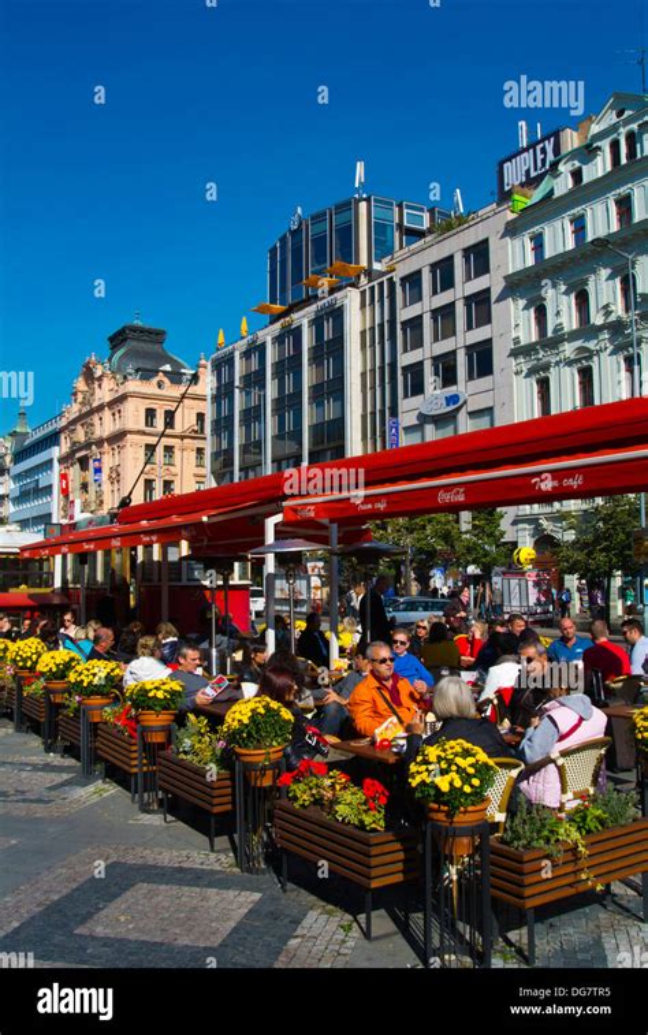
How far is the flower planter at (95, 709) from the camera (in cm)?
939.8
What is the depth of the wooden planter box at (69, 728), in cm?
998.4
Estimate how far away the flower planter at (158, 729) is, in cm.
798.0
